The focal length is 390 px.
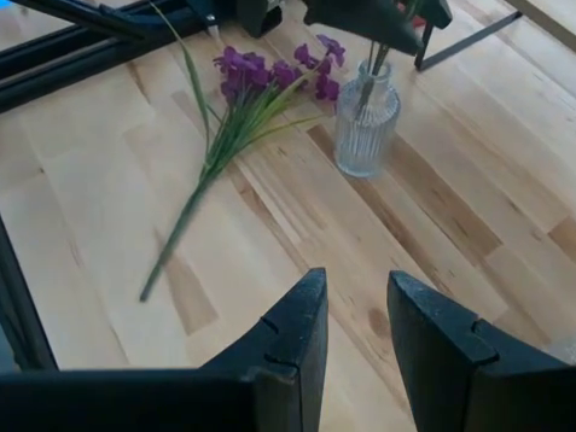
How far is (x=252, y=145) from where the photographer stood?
44.5 centimetres

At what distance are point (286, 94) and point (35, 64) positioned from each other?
307mm

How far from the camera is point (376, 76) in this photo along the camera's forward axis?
1.067 feet

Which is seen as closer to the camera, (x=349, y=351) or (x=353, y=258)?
(x=349, y=351)

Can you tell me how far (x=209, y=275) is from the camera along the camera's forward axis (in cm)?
37.8

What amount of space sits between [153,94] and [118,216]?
16.4 centimetres

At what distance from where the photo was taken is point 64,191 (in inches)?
16.84

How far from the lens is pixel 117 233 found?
40.2 cm

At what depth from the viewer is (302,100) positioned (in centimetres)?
47.3

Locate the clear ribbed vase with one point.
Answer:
(366, 120)

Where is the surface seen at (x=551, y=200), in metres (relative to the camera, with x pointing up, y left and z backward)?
(0.016, -0.281, -0.393)

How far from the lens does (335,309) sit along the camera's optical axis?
1.169 feet

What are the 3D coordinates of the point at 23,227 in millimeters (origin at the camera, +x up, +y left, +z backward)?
(-11, 259, -409)

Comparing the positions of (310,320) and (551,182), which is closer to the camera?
(310,320)

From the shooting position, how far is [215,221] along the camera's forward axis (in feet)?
1.325

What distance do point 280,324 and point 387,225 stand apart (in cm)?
33.4

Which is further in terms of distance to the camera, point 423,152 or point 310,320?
point 423,152

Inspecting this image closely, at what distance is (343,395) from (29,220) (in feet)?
1.142
